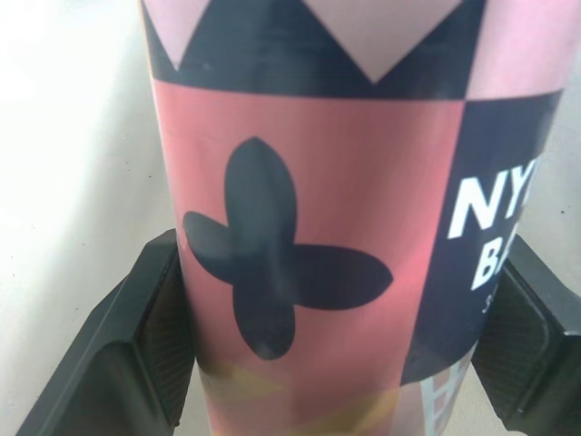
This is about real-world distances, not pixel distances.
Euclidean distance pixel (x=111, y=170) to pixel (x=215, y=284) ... 14.1 cm
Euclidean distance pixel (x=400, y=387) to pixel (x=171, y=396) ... 4.1 cm
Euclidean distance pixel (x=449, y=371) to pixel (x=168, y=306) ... 5.2 cm
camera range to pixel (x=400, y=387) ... 6.0 cm
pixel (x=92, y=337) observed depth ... 5.6 cm
